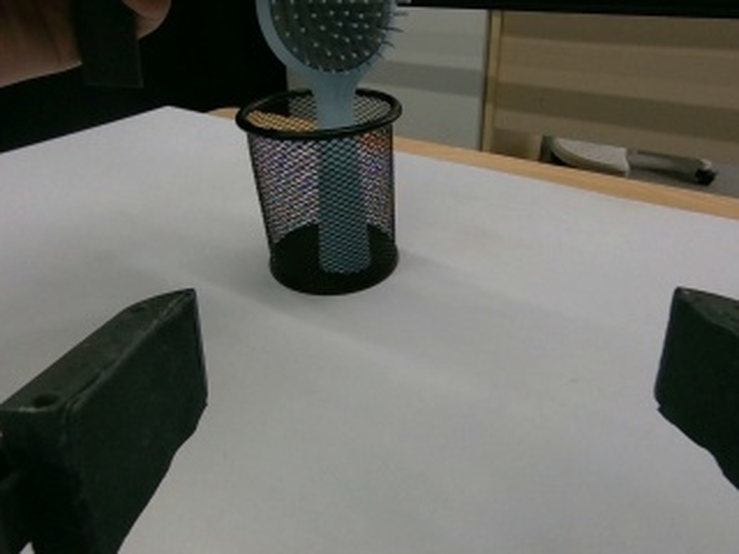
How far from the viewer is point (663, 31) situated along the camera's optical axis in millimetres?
1149

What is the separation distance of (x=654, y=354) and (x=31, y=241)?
0.410 meters

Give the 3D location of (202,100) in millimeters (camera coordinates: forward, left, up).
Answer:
(1377, 453, 481)

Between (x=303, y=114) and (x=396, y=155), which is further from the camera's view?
(x=396, y=155)

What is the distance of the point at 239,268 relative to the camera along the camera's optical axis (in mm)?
327

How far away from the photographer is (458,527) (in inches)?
6.90

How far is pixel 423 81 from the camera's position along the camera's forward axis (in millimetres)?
1533

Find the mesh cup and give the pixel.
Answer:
(324,192)

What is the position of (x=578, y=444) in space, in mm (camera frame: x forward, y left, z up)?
(201, -85, -68)

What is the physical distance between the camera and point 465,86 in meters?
1.464

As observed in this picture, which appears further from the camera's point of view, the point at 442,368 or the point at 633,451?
the point at 442,368

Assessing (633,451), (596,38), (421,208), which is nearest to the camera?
(633,451)

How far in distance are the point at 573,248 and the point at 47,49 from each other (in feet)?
1.014

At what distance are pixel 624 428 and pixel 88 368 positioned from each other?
8.22 inches

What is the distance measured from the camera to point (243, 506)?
18.6cm

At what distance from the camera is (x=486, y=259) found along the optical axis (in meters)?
0.324

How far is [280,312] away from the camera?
0.937 feet

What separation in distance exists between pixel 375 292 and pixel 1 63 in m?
0.203
